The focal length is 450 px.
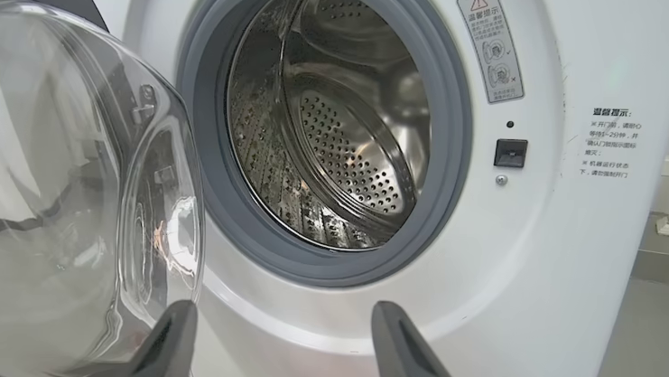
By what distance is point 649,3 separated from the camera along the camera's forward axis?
12.79 inches

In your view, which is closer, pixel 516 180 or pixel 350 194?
pixel 516 180

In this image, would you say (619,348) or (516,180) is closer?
(516,180)

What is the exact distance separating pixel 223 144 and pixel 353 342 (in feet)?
1.03

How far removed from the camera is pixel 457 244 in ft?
1.45

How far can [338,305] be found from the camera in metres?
0.53

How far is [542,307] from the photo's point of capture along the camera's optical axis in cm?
40.2

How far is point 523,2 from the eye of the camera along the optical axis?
36.8 centimetres

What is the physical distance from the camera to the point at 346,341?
0.53m

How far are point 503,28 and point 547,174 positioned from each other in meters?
0.12

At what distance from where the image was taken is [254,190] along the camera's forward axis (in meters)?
0.64

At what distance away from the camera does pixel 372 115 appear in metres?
0.85

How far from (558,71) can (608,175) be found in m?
0.08

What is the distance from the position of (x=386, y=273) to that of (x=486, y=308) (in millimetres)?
108

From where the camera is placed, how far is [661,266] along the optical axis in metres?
1.12

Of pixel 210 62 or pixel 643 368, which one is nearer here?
pixel 210 62

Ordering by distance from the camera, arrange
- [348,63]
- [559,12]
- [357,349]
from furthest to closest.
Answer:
[348,63], [357,349], [559,12]

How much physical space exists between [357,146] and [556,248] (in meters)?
0.52

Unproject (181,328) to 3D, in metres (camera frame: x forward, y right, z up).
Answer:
(0.092, -0.034, -0.031)

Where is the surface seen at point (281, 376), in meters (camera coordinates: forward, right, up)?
(0.587, -0.075, -0.262)

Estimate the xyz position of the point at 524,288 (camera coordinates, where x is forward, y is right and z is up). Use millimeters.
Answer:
(405, 164, -88)

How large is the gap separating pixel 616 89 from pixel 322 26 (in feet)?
1.91

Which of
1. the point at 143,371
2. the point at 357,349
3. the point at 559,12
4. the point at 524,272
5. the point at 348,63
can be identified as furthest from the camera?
the point at 348,63
